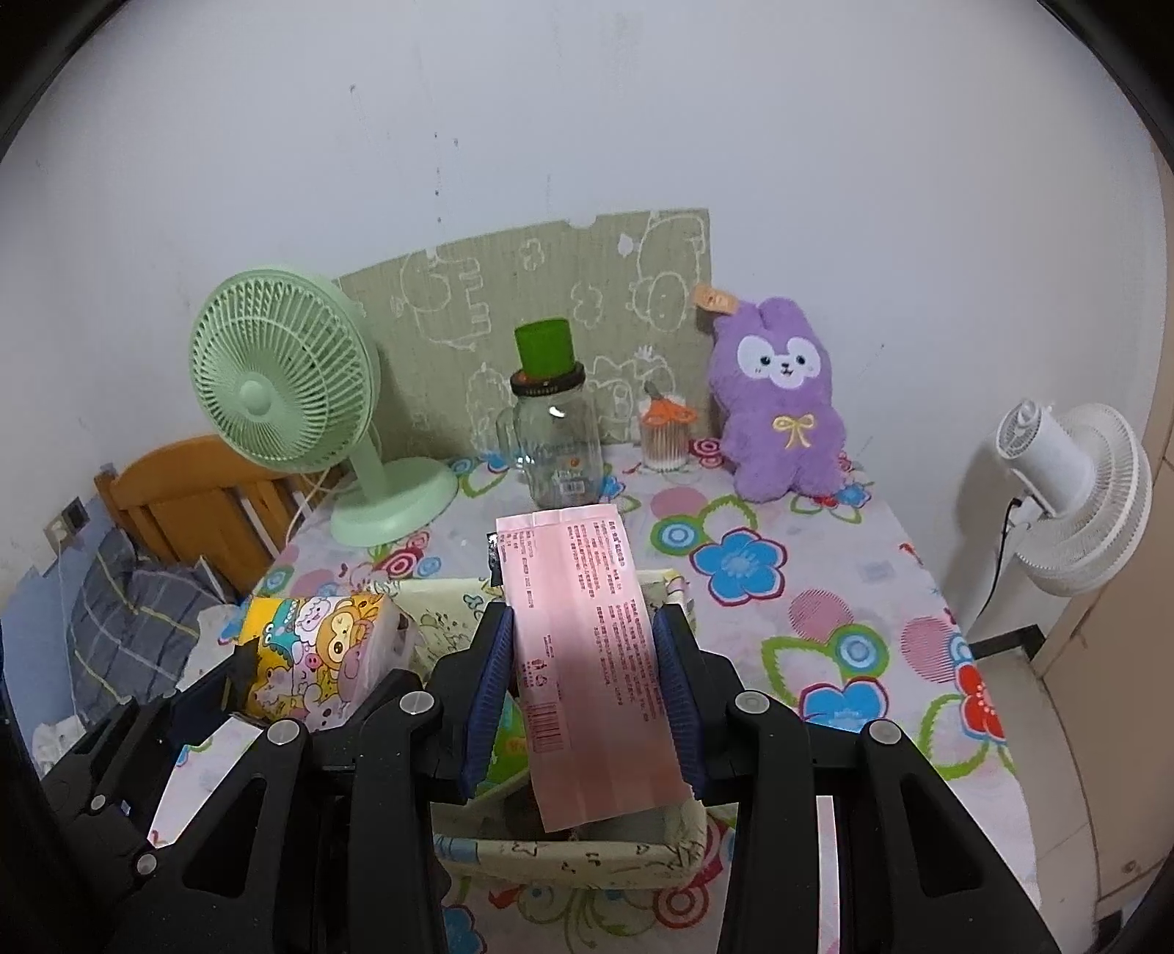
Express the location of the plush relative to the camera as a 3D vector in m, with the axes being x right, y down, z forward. (0.183, -0.136, 0.407)
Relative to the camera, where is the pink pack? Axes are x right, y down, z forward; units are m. (0.000, 0.040, 0.113)
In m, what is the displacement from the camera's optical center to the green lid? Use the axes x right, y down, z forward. (-0.035, -0.142, 0.384)
